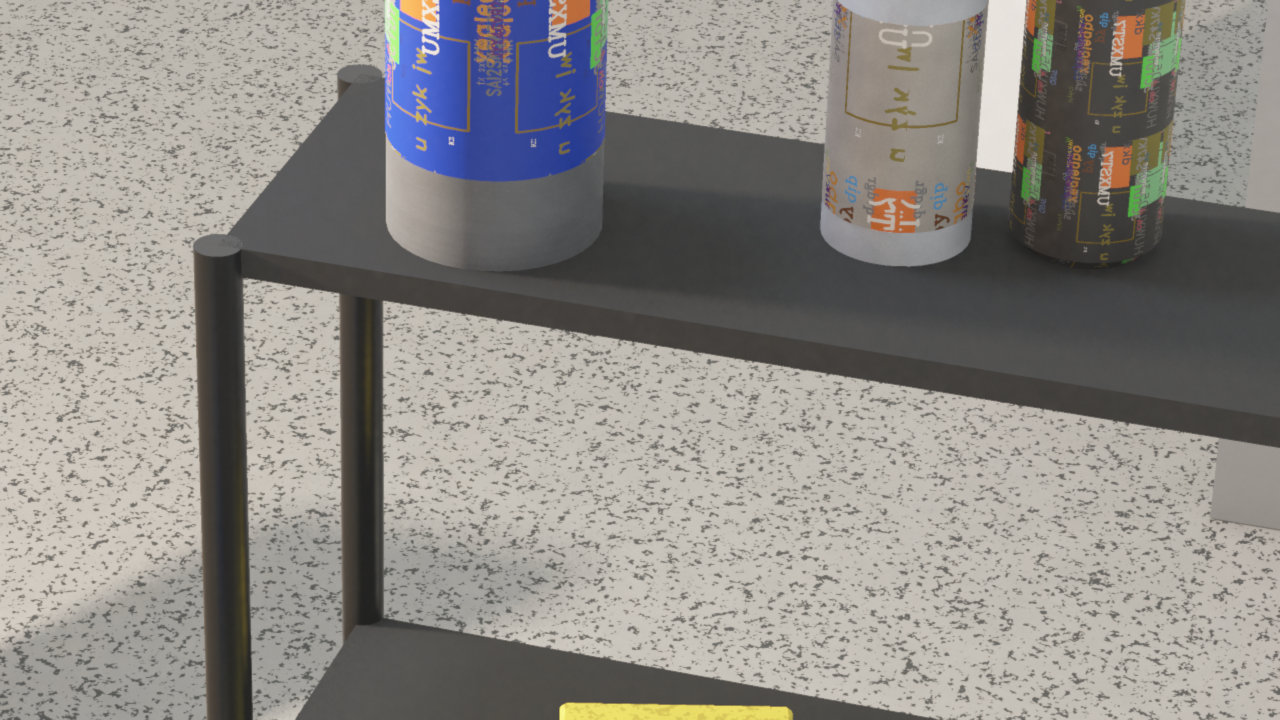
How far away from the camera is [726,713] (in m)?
1.772

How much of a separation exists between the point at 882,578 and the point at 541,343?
1.847 feet

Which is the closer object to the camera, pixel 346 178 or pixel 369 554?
pixel 346 178

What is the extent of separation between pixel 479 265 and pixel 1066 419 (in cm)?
263.3

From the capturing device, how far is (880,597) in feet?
12.752

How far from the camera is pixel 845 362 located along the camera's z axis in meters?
1.571

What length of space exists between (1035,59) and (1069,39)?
0.022 meters

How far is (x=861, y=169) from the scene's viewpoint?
161.2cm

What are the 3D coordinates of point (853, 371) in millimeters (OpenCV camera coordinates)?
(83, 4, 1572)

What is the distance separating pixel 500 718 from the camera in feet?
6.018

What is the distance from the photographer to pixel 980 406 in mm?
4213

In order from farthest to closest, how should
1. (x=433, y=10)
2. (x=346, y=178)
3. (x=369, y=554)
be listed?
(x=369, y=554), (x=346, y=178), (x=433, y=10)

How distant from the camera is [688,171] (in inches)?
66.78

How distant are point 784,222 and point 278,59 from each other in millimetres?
3296

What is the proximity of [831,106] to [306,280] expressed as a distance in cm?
22.1

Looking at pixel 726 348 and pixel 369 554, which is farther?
pixel 369 554

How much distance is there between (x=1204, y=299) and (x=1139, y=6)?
12.4 cm

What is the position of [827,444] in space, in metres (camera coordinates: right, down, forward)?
(0.191, 0.086, 4.137)

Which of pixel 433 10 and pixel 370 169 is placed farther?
pixel 370 169

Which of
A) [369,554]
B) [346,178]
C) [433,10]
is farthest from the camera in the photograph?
[369,554]

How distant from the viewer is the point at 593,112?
1606 mm

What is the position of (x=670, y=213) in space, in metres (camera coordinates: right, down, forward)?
(0.012, -0.060, 1.662)

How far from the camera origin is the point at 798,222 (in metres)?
1.658
